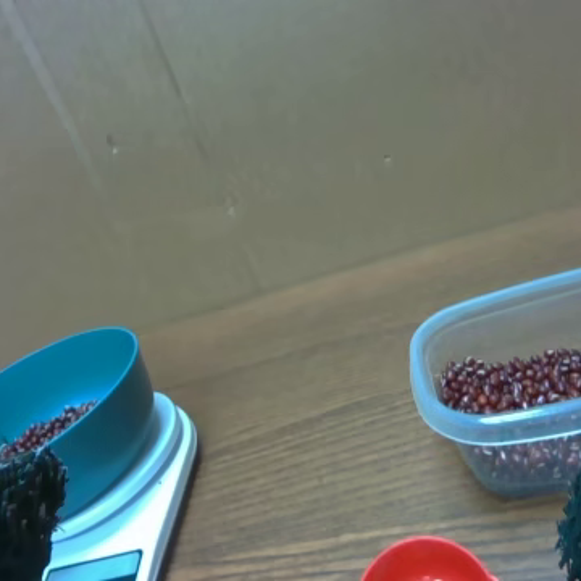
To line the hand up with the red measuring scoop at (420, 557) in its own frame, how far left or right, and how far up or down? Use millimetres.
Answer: 46 millimetres to the right; 146 millimetres down
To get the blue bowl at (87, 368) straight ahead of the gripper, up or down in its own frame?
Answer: Down
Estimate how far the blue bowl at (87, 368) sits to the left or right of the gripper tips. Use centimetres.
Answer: 20.1 centimetres to the left
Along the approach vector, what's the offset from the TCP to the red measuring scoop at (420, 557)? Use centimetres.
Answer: Approx. 9.9 centimetres
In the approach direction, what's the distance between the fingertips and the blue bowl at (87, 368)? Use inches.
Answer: Approx. 11.9 inches
